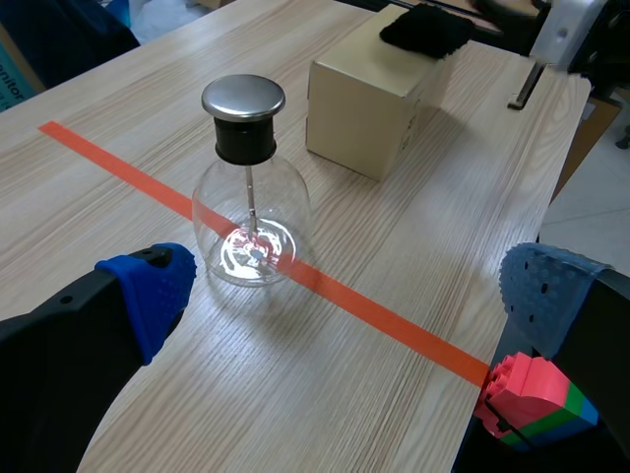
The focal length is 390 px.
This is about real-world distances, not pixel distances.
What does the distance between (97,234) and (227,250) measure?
0.490 ft

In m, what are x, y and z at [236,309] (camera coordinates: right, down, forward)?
(-0.066, 0.053, 0.311)

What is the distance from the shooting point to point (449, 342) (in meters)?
0.302

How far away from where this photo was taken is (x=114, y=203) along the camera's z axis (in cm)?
37.2

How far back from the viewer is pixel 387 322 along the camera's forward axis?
0.310 meters

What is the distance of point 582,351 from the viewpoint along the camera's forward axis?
8.5 cm

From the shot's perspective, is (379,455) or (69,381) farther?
(379,455)

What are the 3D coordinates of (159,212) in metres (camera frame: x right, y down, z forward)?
(-0.152, -0.031, 0.369)

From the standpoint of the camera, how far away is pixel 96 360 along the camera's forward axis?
77 mm

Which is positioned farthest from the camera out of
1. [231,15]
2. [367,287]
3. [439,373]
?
[231,15]

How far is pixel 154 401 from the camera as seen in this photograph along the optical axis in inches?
10.45

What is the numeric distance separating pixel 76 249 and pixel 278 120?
0.257m

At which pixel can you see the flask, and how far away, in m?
[251, 196], 0.263 m

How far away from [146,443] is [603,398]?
10.26 inches

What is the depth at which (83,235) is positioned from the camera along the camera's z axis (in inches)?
13.70

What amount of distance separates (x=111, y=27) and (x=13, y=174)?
15.03 inches

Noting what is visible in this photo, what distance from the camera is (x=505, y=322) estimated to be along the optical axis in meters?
0.314

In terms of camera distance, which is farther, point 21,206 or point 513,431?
point 21,206
